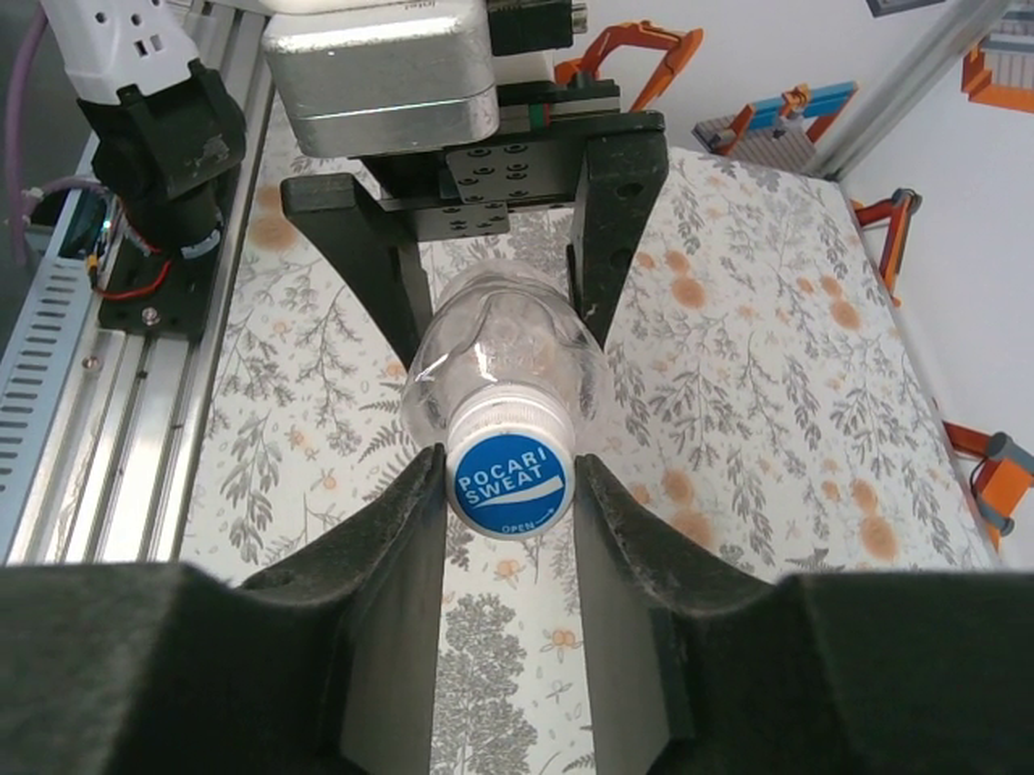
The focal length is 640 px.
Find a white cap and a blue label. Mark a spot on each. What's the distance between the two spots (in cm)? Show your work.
White cap: at (511, 431), depth: about 13.5 cm
Blue label: at (511, 483), depth: about 13.8 cm
Gap across the image: about 1.2 cm
Depth gap = 13.8 - 13.5 = 0.3 cm
Distance = sqrt(gap across the image^2 + depth gap^2) = sqrt(1.2^2 + 0.3^2) = 1.2 cm
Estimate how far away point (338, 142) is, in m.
0.127
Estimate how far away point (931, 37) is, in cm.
73.6
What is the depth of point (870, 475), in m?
0.612
